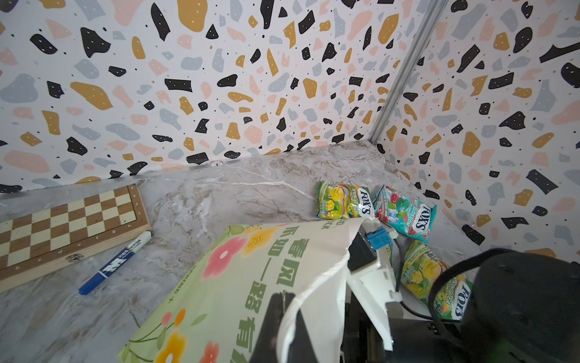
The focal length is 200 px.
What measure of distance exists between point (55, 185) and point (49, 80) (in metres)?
0.24

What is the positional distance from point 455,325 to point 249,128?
0.56 meters

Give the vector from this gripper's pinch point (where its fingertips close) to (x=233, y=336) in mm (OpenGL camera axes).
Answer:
(-43, -59, -66)

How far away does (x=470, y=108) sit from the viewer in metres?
0.55

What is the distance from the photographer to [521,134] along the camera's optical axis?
47.1 cm

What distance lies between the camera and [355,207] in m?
0.51

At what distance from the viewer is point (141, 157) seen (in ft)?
1.70

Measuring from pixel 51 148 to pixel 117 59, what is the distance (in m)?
0.24

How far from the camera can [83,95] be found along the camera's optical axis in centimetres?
39.3

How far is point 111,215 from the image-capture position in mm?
404

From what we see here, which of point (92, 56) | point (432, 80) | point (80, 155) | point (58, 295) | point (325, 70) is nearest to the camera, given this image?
point (58, 295)

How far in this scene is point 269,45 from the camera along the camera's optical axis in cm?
47.2

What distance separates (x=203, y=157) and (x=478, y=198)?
788 mm

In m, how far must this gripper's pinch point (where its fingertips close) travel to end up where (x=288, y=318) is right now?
0.02

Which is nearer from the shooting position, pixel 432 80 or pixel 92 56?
pixel 92 56

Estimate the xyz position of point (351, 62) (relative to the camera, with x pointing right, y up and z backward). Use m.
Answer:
(0.188, 0.344, -0.586)

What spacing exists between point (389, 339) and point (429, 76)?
0.72m

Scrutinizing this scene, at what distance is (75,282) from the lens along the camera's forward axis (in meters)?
0.35

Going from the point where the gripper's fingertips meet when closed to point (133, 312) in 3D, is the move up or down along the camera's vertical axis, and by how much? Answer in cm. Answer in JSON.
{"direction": "down", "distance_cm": 13.8}

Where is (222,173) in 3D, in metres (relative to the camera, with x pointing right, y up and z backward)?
(-0.181, 0.041, -0.568)

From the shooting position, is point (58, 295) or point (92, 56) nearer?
point (58, 295)

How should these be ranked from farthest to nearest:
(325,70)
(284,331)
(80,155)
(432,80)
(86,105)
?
(432,80), (325,70), (80,155), (86,105), (284,331)

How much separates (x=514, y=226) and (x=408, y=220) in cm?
26.8

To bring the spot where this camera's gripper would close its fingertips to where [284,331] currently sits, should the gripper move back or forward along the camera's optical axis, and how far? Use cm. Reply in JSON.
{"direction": "back", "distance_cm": 2.5}

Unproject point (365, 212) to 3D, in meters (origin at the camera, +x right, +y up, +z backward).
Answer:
(0.196, -0.055, -0.506)

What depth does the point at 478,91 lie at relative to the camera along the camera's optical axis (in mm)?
524

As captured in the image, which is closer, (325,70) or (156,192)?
(156,192)
